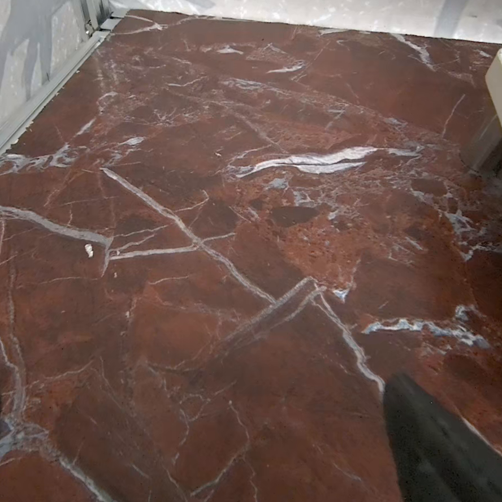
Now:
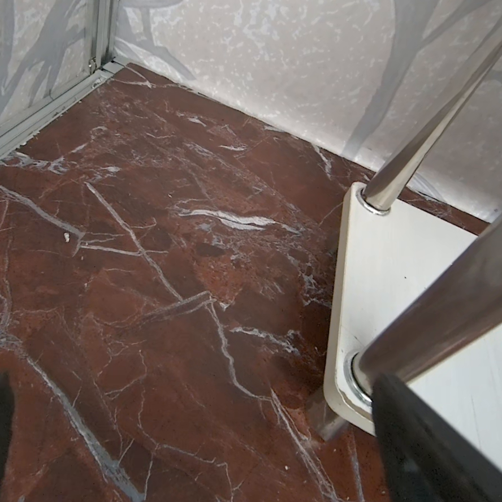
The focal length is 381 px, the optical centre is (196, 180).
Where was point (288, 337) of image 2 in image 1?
[459, 320]
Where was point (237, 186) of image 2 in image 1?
[308, 116]
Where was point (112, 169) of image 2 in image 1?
[133, 142]
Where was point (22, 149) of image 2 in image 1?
[14, 149]
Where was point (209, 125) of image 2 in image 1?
[247, 51]
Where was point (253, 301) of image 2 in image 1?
[383, 275]
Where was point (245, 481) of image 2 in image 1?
out of view
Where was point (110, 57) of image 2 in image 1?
[107, 14]
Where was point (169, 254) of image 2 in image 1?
[237, 236]
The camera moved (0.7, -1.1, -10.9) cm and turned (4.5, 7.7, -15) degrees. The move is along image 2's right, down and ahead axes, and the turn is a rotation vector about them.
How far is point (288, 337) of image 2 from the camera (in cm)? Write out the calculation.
In image 1: (459, 320)
Lens distortion: small, but non-square pixels can throw off triangulation
Estimated depth ≈ 30.0 cm
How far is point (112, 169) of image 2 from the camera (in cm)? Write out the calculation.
In image 1: (133, 142)
Lens distortion: small
Corrected for the turn = (133, 142) rotated by (-4.5, -7.7, 15) degrees = (89, 149)
Parallax in x = 89 - 112 = -23 px
Pixels from centre = 89 - 196 = -107 px
Depth = (focal length * move right - pixels from centre * move ahead) / parallax = (381 * 0.7 - (-107) * (-10.9)) / (-23) = (266.7 - 1166.3) / (-23) = -899.6 / (-23) = 39.1 cm
